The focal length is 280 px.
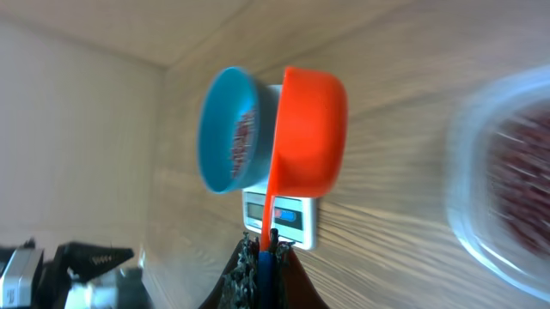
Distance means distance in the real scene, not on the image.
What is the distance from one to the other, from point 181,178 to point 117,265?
1.321ft

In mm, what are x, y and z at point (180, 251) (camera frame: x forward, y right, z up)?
(733, -244, -259)

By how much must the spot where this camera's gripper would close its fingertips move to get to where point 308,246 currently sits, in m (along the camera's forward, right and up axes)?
(0.249, 0.044, -0.081)

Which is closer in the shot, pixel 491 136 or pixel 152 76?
pixel 491 136

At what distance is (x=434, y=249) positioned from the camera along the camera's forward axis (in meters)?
0.24

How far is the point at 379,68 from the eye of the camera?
0.30 meters

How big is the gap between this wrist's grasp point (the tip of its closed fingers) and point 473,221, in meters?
0.20

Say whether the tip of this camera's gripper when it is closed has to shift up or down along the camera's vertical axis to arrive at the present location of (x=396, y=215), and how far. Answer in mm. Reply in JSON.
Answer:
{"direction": "down", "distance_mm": 26}

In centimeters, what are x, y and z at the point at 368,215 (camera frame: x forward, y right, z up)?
(29.6, 10.2, -6.6)

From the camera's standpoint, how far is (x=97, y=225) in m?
0.97

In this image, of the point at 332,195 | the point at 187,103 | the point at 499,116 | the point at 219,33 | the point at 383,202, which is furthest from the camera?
the point at 187,103

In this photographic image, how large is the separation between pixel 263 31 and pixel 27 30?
31.55 inches

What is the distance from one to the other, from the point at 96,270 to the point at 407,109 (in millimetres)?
436

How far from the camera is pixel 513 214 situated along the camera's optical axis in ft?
0.66

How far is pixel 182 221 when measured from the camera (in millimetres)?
739

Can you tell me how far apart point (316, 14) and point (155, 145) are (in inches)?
33.41

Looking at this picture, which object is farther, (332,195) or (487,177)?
(332,195)

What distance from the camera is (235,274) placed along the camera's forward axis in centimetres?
6.7

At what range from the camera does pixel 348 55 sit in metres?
0.34

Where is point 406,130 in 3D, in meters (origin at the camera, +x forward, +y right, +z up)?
(0.272, 0.131, 0.023)

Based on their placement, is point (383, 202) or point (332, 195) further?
point (332, 195)

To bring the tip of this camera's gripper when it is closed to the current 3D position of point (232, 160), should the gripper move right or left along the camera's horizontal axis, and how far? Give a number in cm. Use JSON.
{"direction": "left", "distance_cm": 6.2}

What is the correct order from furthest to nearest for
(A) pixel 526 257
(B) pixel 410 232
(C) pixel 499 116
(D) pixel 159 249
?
1. (D) pixel 159 249
2. (B) pixel 410 232
3. (C) pixel 499 116
4. (A) pixel 526 257

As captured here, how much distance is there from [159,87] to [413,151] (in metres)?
1.02

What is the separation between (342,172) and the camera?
13.02 inches

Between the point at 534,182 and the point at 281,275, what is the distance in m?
0.21

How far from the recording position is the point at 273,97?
0.34m
